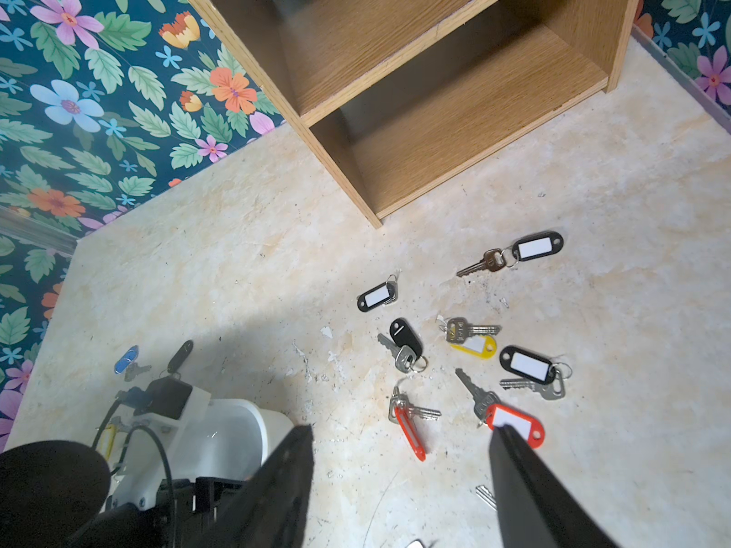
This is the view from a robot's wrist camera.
**Question:** What depth does the camera see the spot at pixel <483, 513> at?
(A) 3.4 cm
(B) 12.7 cm
(C) 6.6 cm
(D) 24.8 cm
**Answer:** (D)

**Question:** Compute the norm of the vector from the spot at pixel <520, 454> to the spot at pixel <409, 21>.
(A) 51.3 cm
(B) 28.5 cm
(C) 15.8 cm
(D) 92.5 cm
**Answer:** (B)

**Question:** Distance of the spot at pixel <409, 21> from the lens?
(A) 24.1 cm
(B) 42.5 cm
**Answer:** (A)

